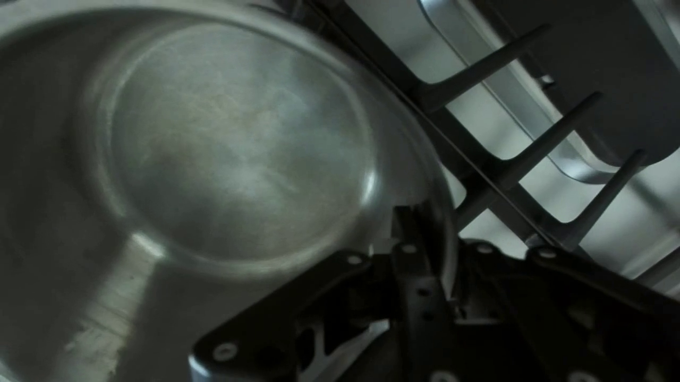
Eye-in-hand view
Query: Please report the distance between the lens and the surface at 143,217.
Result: 8.9 inches
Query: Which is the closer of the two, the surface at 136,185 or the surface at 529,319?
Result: the surface at 529,319
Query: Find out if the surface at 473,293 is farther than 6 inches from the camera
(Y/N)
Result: N
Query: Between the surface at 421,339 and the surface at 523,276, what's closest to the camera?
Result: the surface at 421,339
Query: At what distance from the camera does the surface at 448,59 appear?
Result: 11.0 inches
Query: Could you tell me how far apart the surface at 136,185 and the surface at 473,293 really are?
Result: 7.5 inches
